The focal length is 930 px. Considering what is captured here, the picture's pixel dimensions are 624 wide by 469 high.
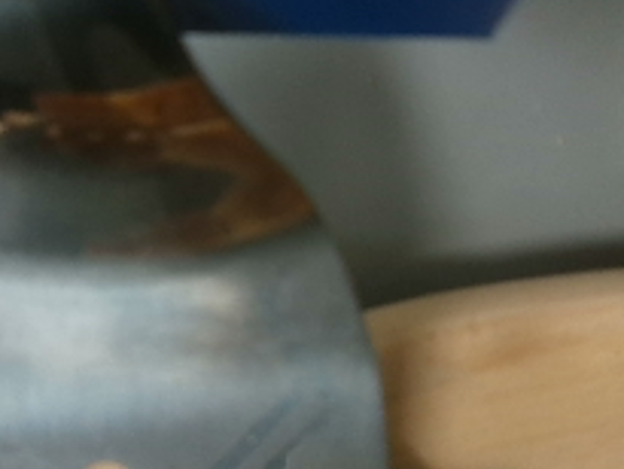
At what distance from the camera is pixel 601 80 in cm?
11.4

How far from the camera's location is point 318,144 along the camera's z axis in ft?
0.373

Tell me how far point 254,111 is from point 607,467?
5.8cm

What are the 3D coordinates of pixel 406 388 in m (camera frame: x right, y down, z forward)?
(0.010, 0.017, 0.104)

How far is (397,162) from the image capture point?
11.5cm

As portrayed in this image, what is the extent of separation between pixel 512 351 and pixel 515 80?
1.30 inches

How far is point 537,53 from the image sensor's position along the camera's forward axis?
113 mm

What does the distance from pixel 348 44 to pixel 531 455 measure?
0.052 meters

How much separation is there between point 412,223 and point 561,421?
2.9 centimetres

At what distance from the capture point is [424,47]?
11.1cm

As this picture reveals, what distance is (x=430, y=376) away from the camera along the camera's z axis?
10.4 centimetres

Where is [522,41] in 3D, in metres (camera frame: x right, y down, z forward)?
(0.025, -0.023, 0.112)

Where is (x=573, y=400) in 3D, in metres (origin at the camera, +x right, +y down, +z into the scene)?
(0.029, 0.018, 0.106)

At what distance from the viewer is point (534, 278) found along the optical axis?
12.1 cm

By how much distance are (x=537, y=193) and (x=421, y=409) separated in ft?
0.105

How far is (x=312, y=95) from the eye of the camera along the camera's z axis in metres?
0.112

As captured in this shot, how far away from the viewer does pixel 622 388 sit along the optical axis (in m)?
0.106
